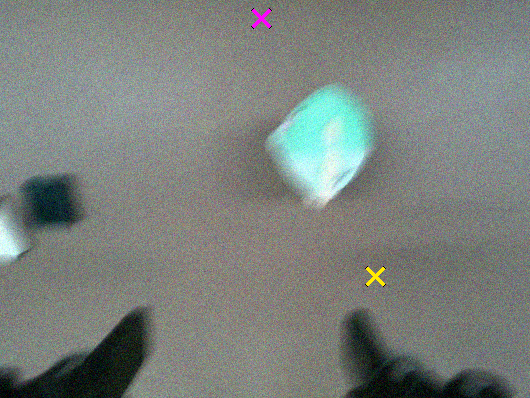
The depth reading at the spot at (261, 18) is 51.5 cm.
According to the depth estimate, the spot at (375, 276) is 58.0 cm from the camera.
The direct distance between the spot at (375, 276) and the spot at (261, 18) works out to 46.2 cm.
